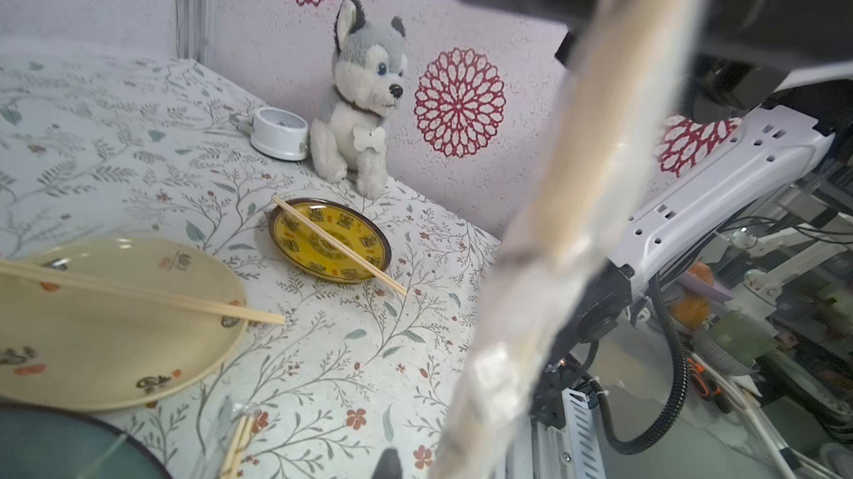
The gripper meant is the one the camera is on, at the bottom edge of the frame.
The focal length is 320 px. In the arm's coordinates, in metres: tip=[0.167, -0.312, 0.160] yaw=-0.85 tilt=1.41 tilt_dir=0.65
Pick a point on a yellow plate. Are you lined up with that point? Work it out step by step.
Yellow plate: at (84, 351)
Spot straight below the gripper: (428, 461)
Gap right in the picture ≈ -0.182 m
Gap up in the picture ≈ 0.096 m
Picture right, in the arm's axes = (cos(yaw), sin(yaw)) = (cos(-0.85), sin(-0.85)) = (0.660, -0.751)
Picture up, in the arm's axes = (-sin(yaw), cos(yaw)) = (0.751, 0.660)
Move = gap right × picture right + gap up × picture up = -0.182 × (0.660, -0.751) + 0.096 × (0.751, 0.660) = (-0.048, 0.200) m
Goal = tip + move = (0.167, -0.312) + (-0.048, 0.200) = (0.119, -0.112) m
Distance to move = √((-0.048)² + 0.200²) = 0.206 m
Lined up (within 0.02 m)? 0.206 ≥ 0.02, so no
